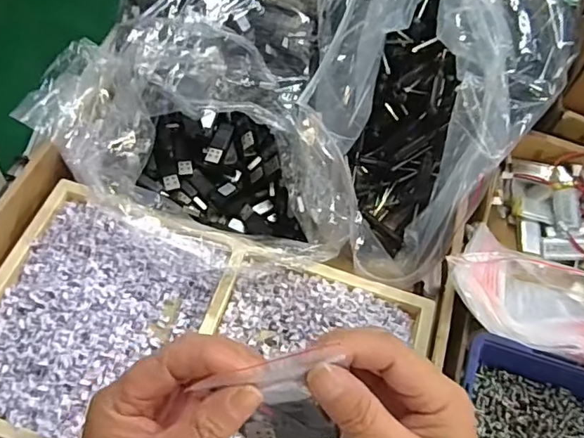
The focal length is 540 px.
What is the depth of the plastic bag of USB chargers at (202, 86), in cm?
43.8
